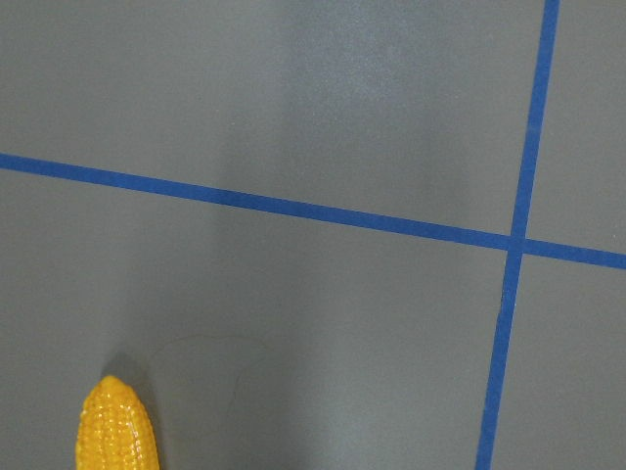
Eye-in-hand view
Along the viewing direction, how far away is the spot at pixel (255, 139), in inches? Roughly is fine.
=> About 12 in
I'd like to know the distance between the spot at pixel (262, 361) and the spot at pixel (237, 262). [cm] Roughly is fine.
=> About 7 cm
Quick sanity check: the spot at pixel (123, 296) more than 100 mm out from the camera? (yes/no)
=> Yes
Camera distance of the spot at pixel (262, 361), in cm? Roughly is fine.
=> About 30 cm
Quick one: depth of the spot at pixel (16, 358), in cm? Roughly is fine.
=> About 30 cm
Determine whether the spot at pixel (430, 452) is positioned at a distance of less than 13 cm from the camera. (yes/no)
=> No
